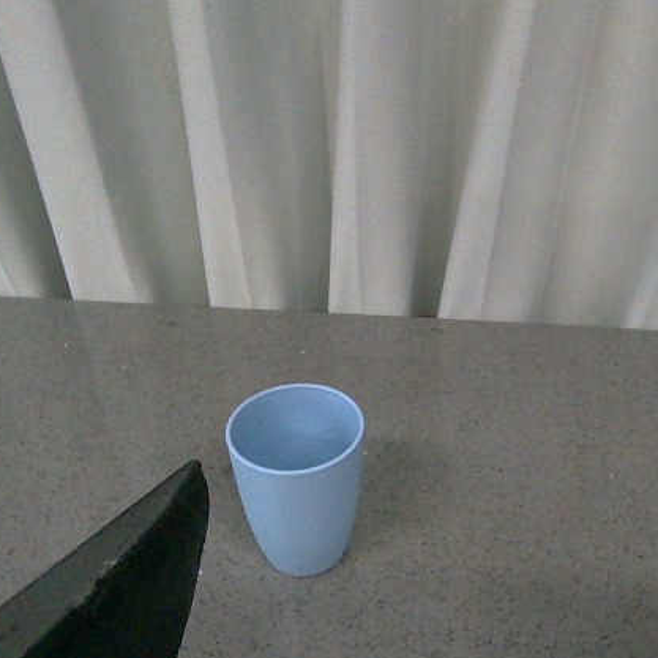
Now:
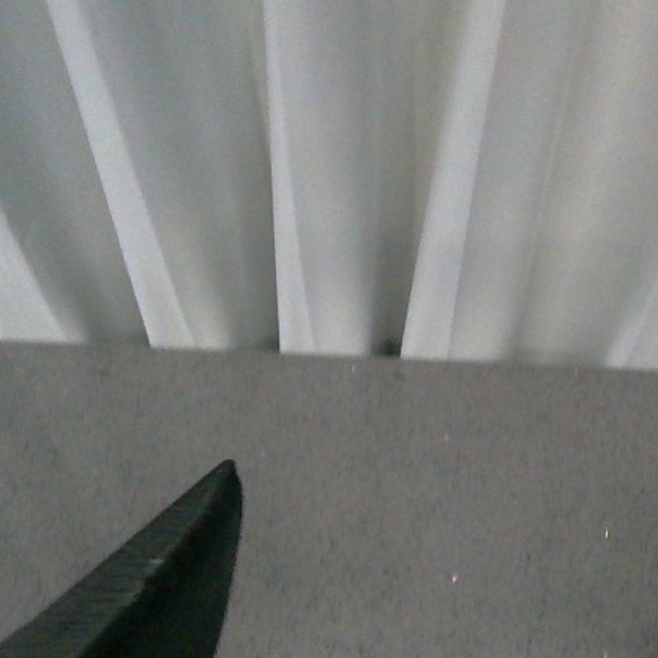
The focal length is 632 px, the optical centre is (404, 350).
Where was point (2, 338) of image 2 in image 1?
[77, 298]
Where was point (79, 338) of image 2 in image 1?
[147, 298]
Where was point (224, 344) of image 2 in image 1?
[278, 306]
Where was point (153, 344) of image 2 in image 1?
[214, 305]
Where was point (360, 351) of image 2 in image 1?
[401, 313]
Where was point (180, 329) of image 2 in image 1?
[241, 289]
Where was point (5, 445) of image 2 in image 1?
[85, 374]
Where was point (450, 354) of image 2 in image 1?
[483, 309]
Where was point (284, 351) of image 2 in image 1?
[333, 310]
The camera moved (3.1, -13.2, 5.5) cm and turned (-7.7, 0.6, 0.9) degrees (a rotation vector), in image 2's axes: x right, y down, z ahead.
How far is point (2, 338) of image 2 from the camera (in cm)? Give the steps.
Same point in image 1: (77, 298)
Lens distortion: small
Without the rotation = (77, 298) rotated by (7.7, -0.6, -0.9) degrees = (60, 216)
Disparity in y = 216 − 338 = -122 px
Pixels from centre = 216 − 350 = -134 px
Depth = (focal length × move down − pixels from centre × move ahead) ÷ disparity = (632 × (-13.2) − (-134) × 5.5) ÷ (-122) = (-8342.4 − (-737)) ÷ (-122) = -7605.4 ÷ (-122) = 62.3 cm
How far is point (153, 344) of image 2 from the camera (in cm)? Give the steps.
Same point in image 1: (214, 305)
Lens distortion: small
Without the rotation = (214, 305) rotated by (7.7, -0.6, -0.9) degrees = (202, 221)
Disparity in y = 221 − 344 = -123 px
Pixels from centre = 221 − 350 = -129 px
Depth = (focal length × move down − pixels from centre × move ahead) ÷ disparity = (632 × (-13.2) − (-129) × 5.5) ÷ (-123) = (-8342.4 − (-709.5)) ÷ (-123) = -7632.9 ÷ (-123) = 62.1 cm
